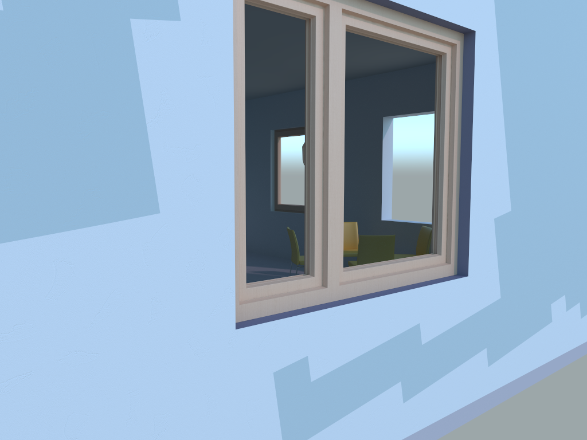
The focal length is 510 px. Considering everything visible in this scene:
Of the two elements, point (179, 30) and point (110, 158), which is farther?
point (179, 30)

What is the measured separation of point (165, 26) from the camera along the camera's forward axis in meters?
1.50

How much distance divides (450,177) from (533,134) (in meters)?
0.81

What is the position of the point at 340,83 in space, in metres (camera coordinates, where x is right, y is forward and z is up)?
(0.19, 2.08, 0.56)

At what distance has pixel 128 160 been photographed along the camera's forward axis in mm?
1455

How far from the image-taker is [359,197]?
6.57 meters

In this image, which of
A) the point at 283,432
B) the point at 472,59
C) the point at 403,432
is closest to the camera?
the point at 283,432

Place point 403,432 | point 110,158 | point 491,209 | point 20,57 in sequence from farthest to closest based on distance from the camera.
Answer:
1. point 491,209
2. point 403,432
3. point 110,158
4. point 20,57

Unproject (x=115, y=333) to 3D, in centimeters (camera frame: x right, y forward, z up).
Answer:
(-51, 146, -33)

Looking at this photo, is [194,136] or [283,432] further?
[283,432]

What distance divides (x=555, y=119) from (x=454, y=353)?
169cm

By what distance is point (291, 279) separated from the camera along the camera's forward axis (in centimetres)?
202

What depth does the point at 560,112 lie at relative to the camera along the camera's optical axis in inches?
130

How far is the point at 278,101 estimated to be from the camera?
770cm

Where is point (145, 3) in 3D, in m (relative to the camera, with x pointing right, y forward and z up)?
(-0.42, 1.46, 0.62)

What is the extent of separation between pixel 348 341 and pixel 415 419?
684 mm

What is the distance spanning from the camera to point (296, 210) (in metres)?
7.60

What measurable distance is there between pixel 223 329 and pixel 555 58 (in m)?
2.77

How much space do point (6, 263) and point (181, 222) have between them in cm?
49

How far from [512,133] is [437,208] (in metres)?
0.69

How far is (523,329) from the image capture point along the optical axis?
314 cm

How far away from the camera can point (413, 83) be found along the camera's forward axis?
19.2 ft

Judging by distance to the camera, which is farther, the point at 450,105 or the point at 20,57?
the point at 450,105
